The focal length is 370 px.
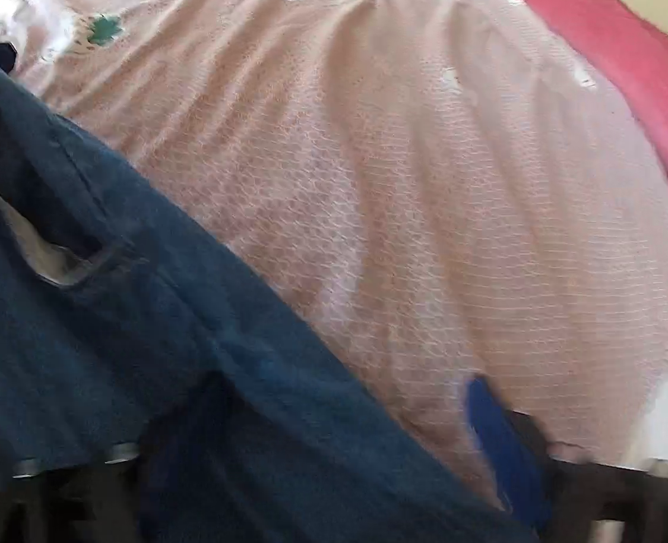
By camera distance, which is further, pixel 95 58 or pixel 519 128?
pixel 519 128

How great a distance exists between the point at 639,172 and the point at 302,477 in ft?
1.142

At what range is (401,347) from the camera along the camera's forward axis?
0.126m

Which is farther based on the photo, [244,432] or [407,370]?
[407,370]

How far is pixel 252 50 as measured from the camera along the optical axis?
18.1 centimetres

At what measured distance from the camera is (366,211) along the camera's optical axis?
0.147 metres

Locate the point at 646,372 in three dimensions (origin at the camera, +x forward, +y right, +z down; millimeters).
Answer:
(144, 177, 56)

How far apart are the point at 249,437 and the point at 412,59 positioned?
9.20 inches

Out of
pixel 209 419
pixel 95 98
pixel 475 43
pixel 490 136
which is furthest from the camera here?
pixel 475 43

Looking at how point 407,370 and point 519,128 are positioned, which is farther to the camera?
point 519,128

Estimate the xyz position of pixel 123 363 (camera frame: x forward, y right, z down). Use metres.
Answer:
(0.094, -0.064, 0.027)

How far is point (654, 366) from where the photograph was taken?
14.6cm

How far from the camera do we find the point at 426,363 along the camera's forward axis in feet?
0.411

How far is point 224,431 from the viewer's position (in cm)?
9.9

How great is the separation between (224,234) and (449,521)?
0.126 metres

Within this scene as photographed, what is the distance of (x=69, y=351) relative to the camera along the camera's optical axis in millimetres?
88

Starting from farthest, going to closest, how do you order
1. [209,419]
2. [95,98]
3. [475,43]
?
[475,43]
[95,98]
[209,419]

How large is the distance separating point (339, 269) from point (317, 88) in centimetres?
10.4

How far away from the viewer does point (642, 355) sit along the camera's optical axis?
14.8 centimetres

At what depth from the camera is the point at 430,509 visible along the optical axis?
0.301 ft

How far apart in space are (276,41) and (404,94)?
85mm

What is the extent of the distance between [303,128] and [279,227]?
5.5cm

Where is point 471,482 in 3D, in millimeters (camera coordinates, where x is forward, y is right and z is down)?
(109, 49, 76)
